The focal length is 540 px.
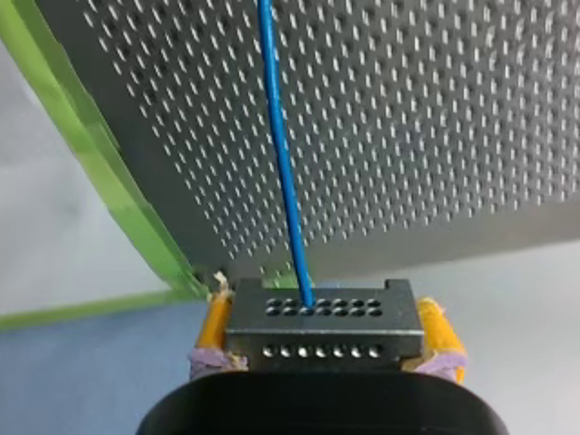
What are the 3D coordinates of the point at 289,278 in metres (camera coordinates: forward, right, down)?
(0.582, -0.001, 0.065)

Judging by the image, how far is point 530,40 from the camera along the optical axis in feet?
1.256

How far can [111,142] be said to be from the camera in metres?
0.474

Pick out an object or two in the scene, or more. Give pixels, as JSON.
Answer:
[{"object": "connector", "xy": [323, 328]}]

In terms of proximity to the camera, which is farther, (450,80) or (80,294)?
(80,294)

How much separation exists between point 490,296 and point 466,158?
0.425 meters

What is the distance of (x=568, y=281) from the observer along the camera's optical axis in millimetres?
785

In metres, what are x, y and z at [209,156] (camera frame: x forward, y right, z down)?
(0.476, -0.069, -0.052)

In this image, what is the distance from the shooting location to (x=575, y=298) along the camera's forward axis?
80.4 cm

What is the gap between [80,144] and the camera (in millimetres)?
478

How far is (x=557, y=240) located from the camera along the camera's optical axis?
0.515 m

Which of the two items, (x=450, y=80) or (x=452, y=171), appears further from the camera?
(x=452, y=171)

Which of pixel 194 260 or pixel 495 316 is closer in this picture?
pixel 194 260

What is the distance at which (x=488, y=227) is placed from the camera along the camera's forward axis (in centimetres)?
51.0

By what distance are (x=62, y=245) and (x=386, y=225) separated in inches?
13.06

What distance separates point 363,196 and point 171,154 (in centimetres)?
17.3

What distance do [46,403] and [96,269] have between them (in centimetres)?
31.1

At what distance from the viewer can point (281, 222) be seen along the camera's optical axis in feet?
1.719
